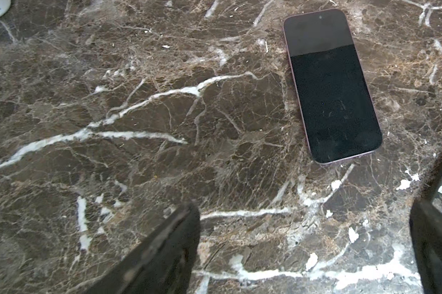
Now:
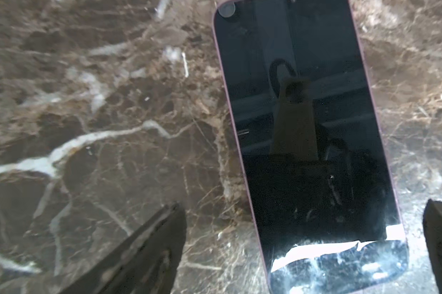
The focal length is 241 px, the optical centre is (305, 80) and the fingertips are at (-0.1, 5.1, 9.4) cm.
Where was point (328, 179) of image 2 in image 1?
[339, 98]
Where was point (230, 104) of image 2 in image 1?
[291, 64]
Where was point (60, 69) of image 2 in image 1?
[205, 46]
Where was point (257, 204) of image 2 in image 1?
[303, 108]
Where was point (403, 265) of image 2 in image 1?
[380, 142]
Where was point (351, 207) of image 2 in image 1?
[351, 111]
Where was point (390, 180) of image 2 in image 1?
[372, 103]
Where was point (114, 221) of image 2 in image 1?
[227, 119]
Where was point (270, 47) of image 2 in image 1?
[310, 38]
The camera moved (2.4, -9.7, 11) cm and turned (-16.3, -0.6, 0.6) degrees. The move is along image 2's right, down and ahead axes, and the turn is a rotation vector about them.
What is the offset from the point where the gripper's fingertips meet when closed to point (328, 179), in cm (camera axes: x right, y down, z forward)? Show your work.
In image 1: (339, 98)
Lens distortion: small
Without the rotation = (339, 98) rotated by (16.3, 0.6, -0.6) degrees = (342, 28)
Disparity in y = 28 - 179 = -151 px
Pixels from centre = 28 - 80 = -52 px
Depth = (focal length * move down - pixels from centre * move ahead) / disparity = (241 * (-9.7) - (-52) * 11) / (-151) = (-2337.7 - (-572)) / (-151) = -1765.7 / (-151) = 11.7 cm
Right of the camera ≈ 1.1 cm
Down from the camera ≈ 4.5 cm
Offset = (right, down, depth) - fingertips = (1.1, 4.5, 11.7) - (-0.1, 5.1, 9.4) = (1.2, -0.6, 2.3) cm
If I closed now, would that point be between the fingertips? no
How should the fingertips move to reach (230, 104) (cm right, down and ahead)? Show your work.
In image 1: (291, 64)
Lens distortion: small
Without the rotation = (291, 64) rotated by (16.3, 0.6, -0.6) degrees = (292, -8)
Disparity in y = -8 - 104 = -112 px
Pixels from centre = -8 - 80 = -88 px
Depth = (focal length * move down - pixels from centre * move ahead) / disparity = (241 * (-9.7) - (-88) * 11) / (-112) = (-2337.7 - (-968)) / (-112) = -1369.7 / (-112) = 12.2 cm
Right of the camera = (x - centre x) * depth / focal length = (230 - 305) * 12.2 / 241 = -3.8 cm
Down from the camera = (y - centre y) * depth / focal length = (104 - 80) * 12.2 / 241 = 1.2 cm
Offset = (right, down, depth) - fingertips = (-3.8, 1.2, 12.2) - (-0.1, 5.1, 9.4) = (-3.7, -3.9, 2.8) cm
If I closed now, would that point be between the fingertips? no
